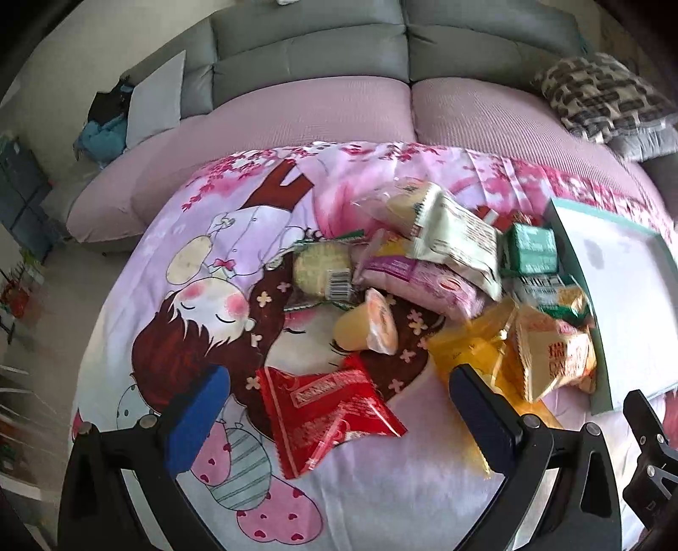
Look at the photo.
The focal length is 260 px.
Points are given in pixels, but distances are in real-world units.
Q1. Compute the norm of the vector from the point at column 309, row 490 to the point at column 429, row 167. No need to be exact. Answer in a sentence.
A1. The vector from the point at column 309, row 490 to the point at column 429, row 167 has a length of 0.36 m.

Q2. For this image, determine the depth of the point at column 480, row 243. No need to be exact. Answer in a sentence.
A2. The scene depth at the point at column 480, row 243 is 0.17 m.

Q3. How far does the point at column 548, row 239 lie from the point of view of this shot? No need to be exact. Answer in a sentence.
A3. In camera coordinates, the point at column 548, row 239 has a depth of 0.18 m.

